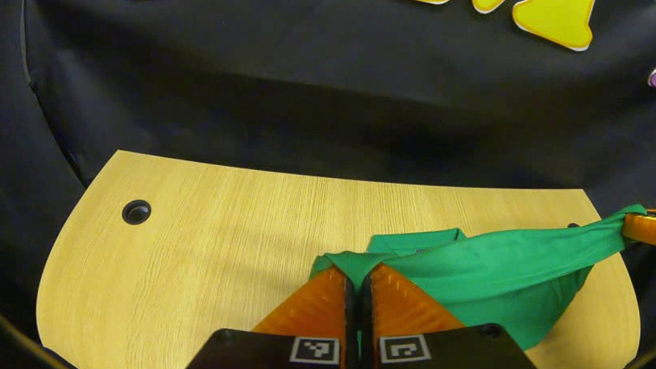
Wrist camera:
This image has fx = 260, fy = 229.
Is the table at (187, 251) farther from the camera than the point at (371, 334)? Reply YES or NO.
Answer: YES
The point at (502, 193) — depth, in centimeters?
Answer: Roughly 43.2 cm
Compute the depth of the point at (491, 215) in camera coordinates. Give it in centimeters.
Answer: Roughly 38.0 cm
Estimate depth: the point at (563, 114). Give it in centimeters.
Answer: Roughly 32.3 cm
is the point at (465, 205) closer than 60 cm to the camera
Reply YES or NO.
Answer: YES
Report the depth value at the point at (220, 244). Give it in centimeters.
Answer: Roughly 33.2 cm
